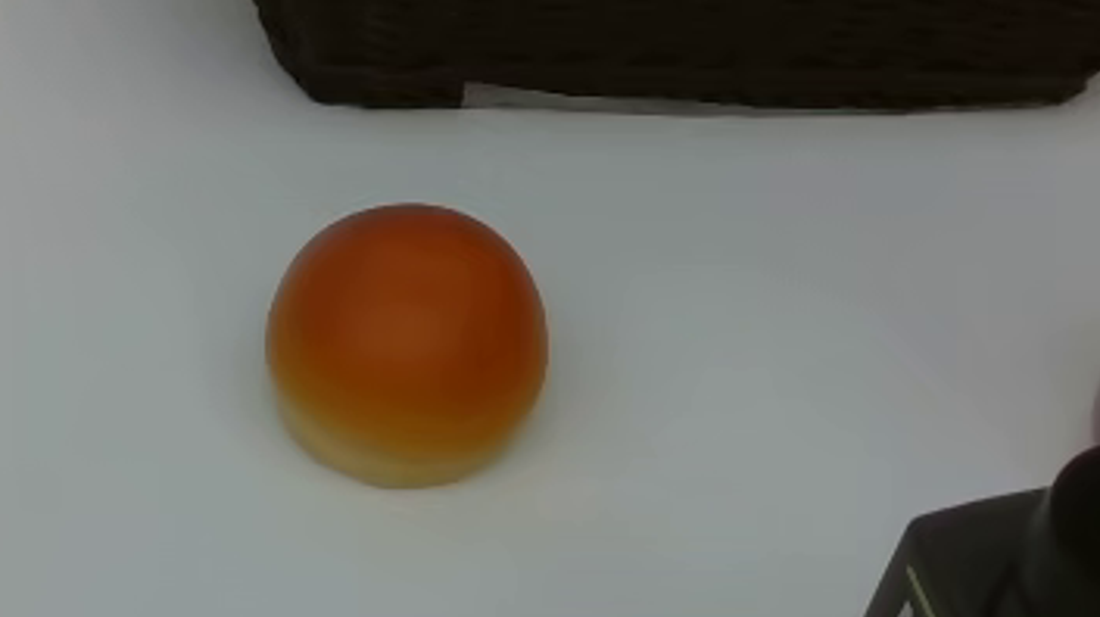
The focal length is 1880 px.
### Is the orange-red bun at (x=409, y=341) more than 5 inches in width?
no

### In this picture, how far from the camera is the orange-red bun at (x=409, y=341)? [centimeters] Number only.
42.1

